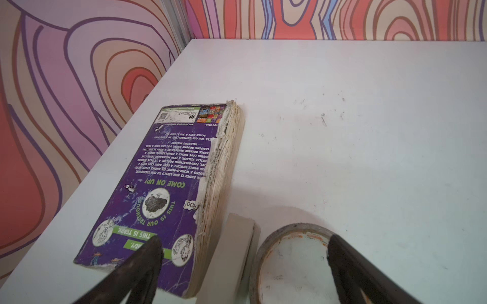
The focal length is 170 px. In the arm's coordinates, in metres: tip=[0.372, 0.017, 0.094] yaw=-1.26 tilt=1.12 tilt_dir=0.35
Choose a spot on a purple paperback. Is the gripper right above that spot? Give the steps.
Purple paperback: pixel (163, 189)
Where the gripper would land: (249, 260)
Gap right in the image ≈ -0.090 m
Gap up in the image ≈ 0.063 m
Image right, in the arm's axes = (cos(yaw), sin(yaw)) = (cos(-1.26), sin(-1.26)) = (0.306, -0.952)
Image up, in the arm's axes = (-sin(yaw), cos(yaw)) = (0.952, 0.306)
Move = gap right · image right + gap up · image up = -0.090 · (0.306, -0.952) + 0.063 · (0.952, 0.306) = (0.032, 0.105) m
Target = tip + move = (0.372, 0.017) + (0.032, 0.105) = (0.404, 0.122) m
Distance to move = √(0.032² + 0.105²) = 0.110 m
Lined up (within 0.02 m)? 0.110 ≥ 0.02, so no
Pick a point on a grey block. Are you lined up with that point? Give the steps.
Grey block: pixel (231, 252)
Where the gripper would land: (249, 260)
Gap right in the image ≈ -0.014 m
Gap up in the image ≈ 0.003 m
Image right, in the arm's axes = (cos(yaw), sin(yaw)) = (cos(-1.26), sin(-1.26)) = (0.306, -0.952)
Image up, in the arm's axes = (-sin(yaw), cos(yaw)) = (0.952, 0.306)
Move = gap right · image right + gap up · image up = -0.014 · (0.306, -0.952) + 0.003 · (0.952, 0.306) = (-0.001, 0.014) m
Target = tip + move = (0.372, 0.017) + (-0.001, 0.014) = (0.371, 0.031) m
Distance to move = √((-0.001)² + 0.014²) = 0.014 m
Lined up (within 0.02 m)? 0.014 < 0.02, so yes
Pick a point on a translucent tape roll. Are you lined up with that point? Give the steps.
Translucent tape roll: pixel (290, 227)
Where the gripper would land: (249, 260)
Gap right in the image ≈ 0.035 m
Gap up in the image ≈ 0.022 m
Image right, in the arm's axes = (cos(yaw), sin(yaw)) = (cos(-1.26), sin(-1.26)) = (0.306, -0.952)
Image up, in the arm's axes = (-sin(yaw), cos(yaw)) = (0.952, 0.306)
Move = gap right · image right + gap up · image up = 0.035 · (0.306, -0.952) + 0.022 · (0.952, 0.306) = (0.032, -0.027) m
Target = tip + move = (0.372, 0.017) + (0.032, -0.027) = (0.404, -0.010) m
Distance to move = √(0.032² + (-0.027)²) = 0.042 m
Lined up (within 0.02 m)? 0.042 ≥ 0.02, so no
